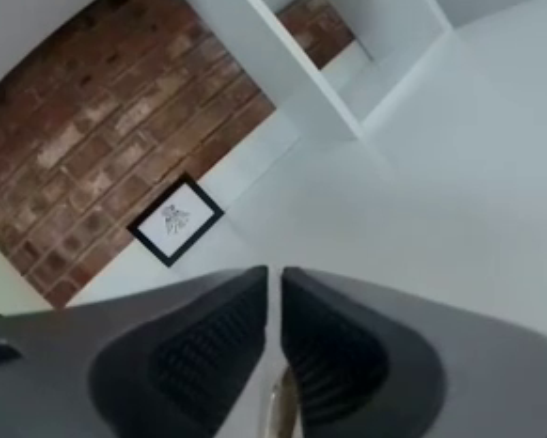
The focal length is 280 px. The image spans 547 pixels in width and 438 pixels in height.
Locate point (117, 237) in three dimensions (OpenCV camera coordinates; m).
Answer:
(-0.346, 0.056, 0.611)

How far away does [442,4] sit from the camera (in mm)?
362

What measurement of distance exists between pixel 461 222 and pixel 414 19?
451 mm

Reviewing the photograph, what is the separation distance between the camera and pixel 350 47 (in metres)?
0.569

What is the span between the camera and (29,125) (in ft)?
1.595

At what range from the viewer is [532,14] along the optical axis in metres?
0.229

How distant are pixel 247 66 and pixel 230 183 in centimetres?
23.7

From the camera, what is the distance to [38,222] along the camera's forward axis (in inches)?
21.68

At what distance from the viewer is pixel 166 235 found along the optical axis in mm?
537

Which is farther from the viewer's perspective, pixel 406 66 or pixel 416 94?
pixel 406 66

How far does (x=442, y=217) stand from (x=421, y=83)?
0.265m

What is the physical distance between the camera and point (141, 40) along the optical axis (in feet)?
1.654

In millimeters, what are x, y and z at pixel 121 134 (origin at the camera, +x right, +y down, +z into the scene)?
(-333, -166, 553)

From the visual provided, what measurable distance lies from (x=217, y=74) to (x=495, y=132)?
561mm

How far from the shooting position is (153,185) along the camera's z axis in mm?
603

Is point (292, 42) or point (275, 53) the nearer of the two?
point (292, 42)

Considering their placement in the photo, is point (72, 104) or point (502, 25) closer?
point (502, 25)

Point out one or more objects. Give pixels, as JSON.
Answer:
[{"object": "clip", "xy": [279, 433]}]
